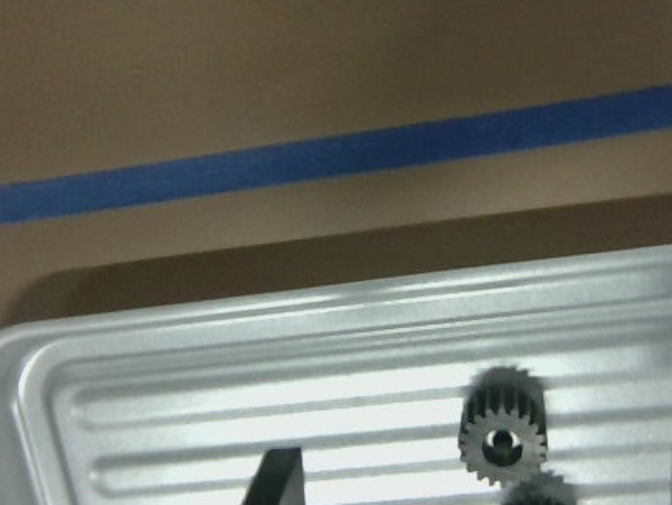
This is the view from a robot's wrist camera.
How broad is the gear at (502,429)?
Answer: 21 mm
